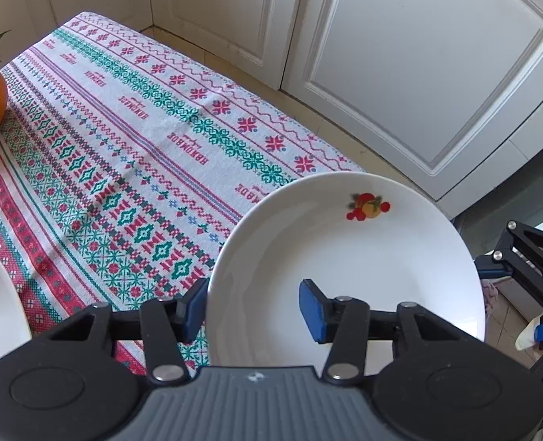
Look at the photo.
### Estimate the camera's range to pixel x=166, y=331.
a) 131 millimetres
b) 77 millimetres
b)

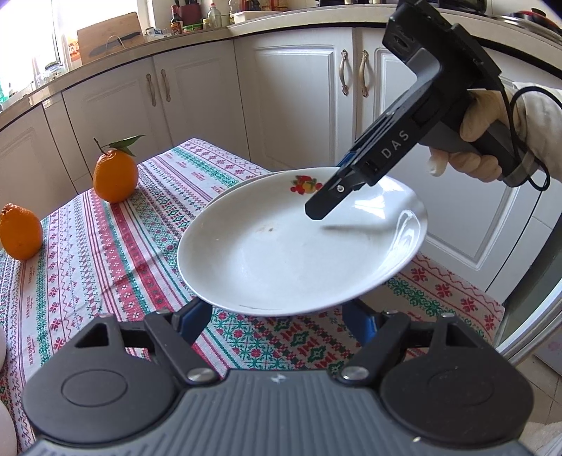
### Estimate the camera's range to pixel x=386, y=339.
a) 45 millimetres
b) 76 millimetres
b)

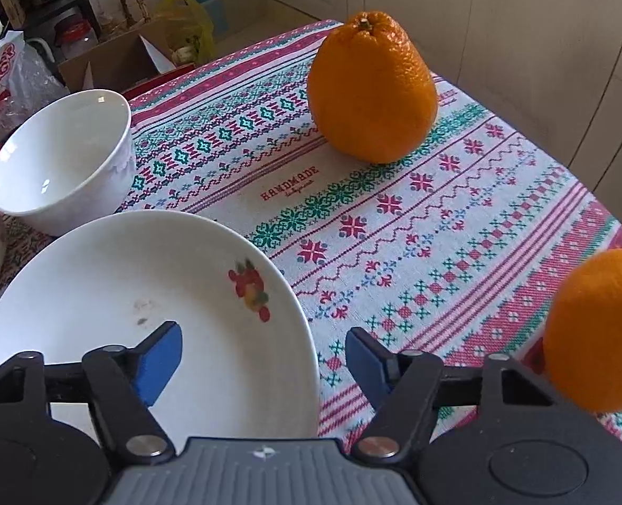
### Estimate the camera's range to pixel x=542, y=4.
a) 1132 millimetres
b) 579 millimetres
b)

